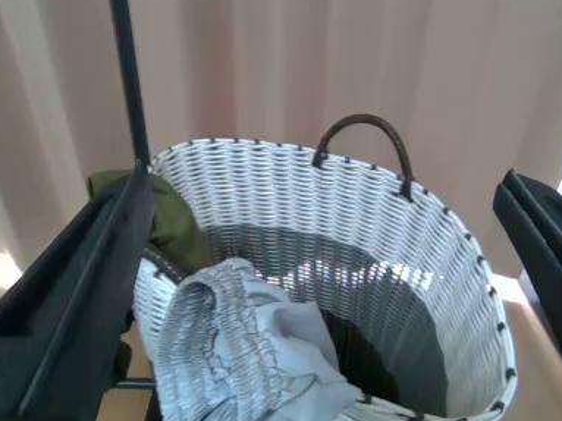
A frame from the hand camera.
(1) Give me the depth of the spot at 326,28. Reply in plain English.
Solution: Approximately 0.797 metres.
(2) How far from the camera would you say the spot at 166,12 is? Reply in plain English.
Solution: Roughly 0.764 metres from the viewpoint.
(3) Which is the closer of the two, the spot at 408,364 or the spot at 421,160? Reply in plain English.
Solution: That would be the spot at 408,364.
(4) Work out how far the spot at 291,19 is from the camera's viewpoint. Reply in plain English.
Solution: Approximately 0.785 metres.
